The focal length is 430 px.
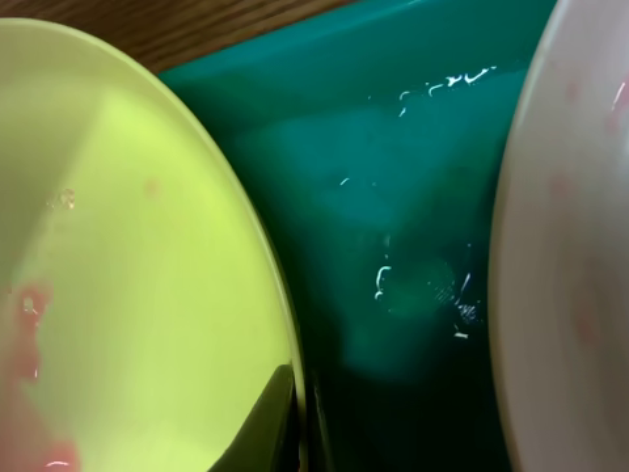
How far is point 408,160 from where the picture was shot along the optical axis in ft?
0.321

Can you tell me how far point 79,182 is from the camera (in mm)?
121

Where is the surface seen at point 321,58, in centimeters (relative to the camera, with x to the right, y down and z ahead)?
(0.2, -4.0, 9.6)

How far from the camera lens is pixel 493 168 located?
0.297 feet

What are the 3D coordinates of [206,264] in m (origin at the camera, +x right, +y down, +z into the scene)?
(-0.027, 0.007, 0.105)

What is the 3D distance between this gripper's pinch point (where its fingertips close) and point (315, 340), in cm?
1.3

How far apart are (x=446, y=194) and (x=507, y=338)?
4.1 centimetres

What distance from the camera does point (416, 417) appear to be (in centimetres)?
9.3

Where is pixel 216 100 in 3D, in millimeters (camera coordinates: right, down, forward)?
(-25, -35, 109)

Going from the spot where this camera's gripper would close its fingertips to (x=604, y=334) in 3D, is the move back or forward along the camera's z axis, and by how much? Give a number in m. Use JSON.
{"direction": "back", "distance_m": 0.026}

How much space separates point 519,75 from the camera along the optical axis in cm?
9.0

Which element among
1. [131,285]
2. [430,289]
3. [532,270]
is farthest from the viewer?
[131,285]

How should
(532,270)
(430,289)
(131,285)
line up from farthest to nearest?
(131,285) > (430,289) > (532,270)

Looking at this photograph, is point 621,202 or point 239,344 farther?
point 239,344

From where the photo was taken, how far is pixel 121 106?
113 mm

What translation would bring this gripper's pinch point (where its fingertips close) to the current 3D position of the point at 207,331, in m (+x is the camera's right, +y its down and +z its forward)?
(-0.023, -0.011, 0.010)

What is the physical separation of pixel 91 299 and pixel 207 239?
44 millimetres

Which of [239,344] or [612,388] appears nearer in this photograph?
[612,388]

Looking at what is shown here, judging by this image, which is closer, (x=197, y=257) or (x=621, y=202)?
(x=621, y=202)

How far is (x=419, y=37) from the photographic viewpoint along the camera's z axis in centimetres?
9.0

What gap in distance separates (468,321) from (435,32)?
0.199ft

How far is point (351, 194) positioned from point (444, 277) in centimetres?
2.9

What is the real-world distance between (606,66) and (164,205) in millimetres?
96

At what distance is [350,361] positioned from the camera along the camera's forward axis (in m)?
0.099

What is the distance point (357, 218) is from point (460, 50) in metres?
0.042

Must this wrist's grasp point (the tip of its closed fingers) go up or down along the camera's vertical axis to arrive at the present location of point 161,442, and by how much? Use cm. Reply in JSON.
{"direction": "down", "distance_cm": 2.0}

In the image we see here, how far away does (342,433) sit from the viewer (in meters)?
0.064
